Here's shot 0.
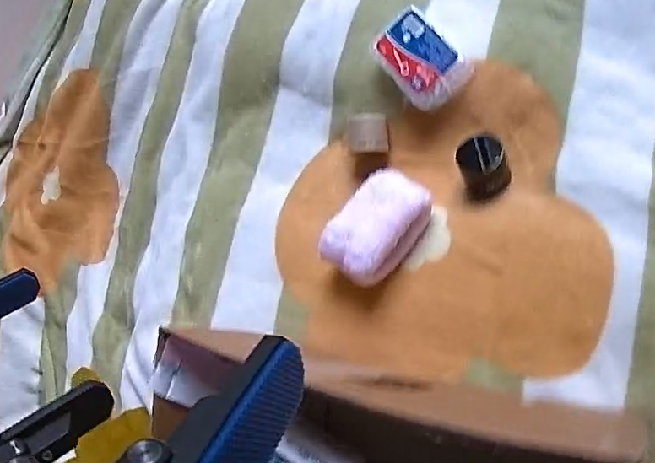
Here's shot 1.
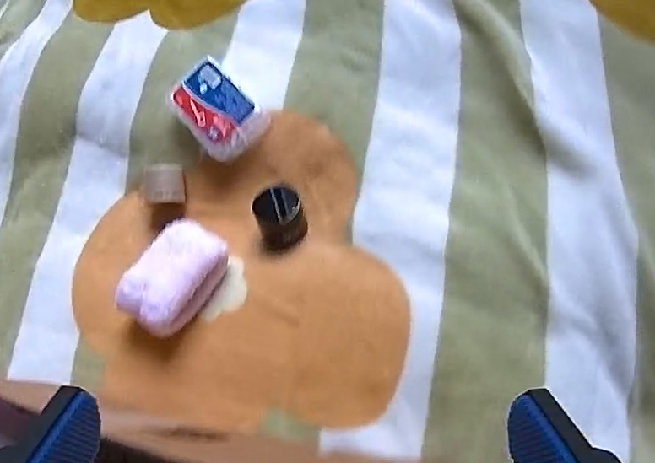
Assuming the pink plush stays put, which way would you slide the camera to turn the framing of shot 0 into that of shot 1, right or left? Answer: Right
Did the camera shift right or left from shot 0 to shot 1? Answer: Right
